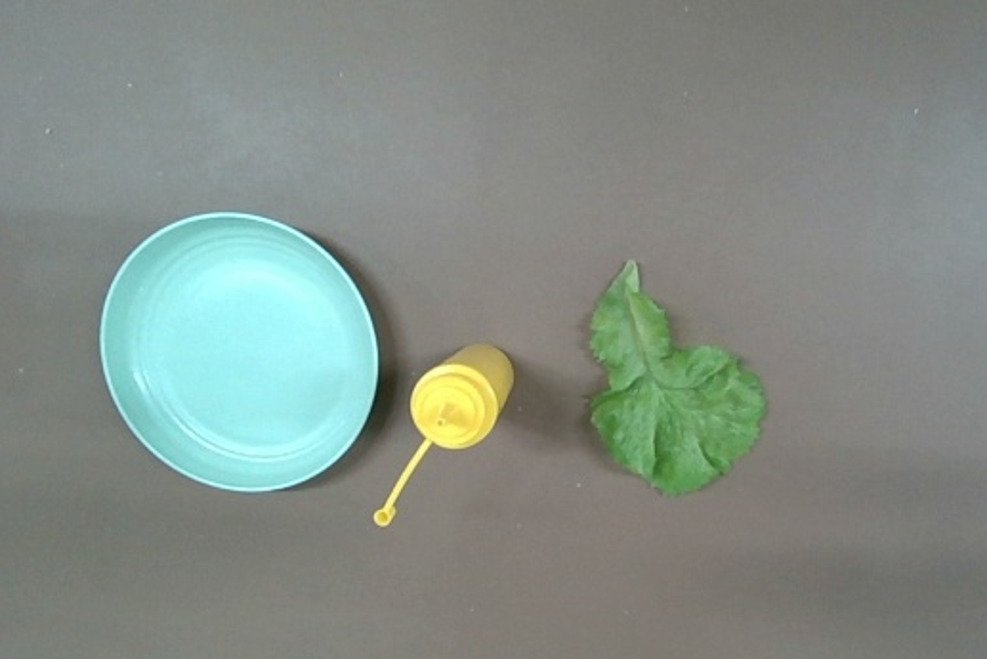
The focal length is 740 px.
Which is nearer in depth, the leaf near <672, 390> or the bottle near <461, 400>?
The bottle, by the look of it.
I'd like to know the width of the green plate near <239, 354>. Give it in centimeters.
20.0 centimeters or so.
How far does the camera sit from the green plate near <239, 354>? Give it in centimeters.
The green plate near <239, 354> sits about 54.0 centimeters away.
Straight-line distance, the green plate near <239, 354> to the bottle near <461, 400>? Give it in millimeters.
Roughly 240 millimeters in a straight line.
